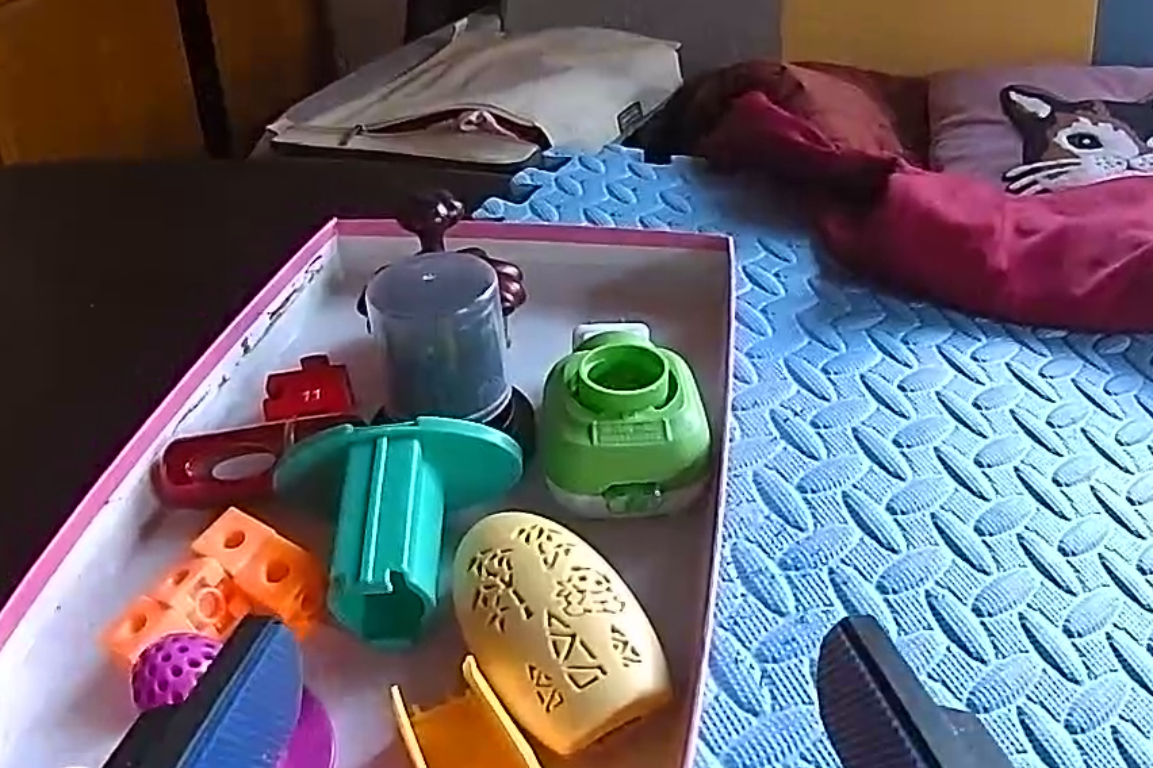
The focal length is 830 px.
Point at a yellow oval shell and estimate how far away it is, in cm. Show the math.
Location: (563, 645)
Edges: (479, 667), (624, 582)
Span in pixels = sqrt((624 - 479)^2 + (667 - 582)^2) = 168 px
Real span: about 4.1 cm
Distance from the camera = focal length * real span / span in pixels = 830 * 4.1 / 168 = 20.3 cm
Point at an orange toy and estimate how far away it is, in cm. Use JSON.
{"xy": [278, 572], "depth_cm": 22.2}
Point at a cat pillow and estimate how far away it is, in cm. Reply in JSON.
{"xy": [1045, 126], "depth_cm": 66.2}
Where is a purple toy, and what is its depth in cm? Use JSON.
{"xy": [172, 664], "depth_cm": 16.5}
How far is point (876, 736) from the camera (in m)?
0.089
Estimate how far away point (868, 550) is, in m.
0.244
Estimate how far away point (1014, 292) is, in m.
0.335
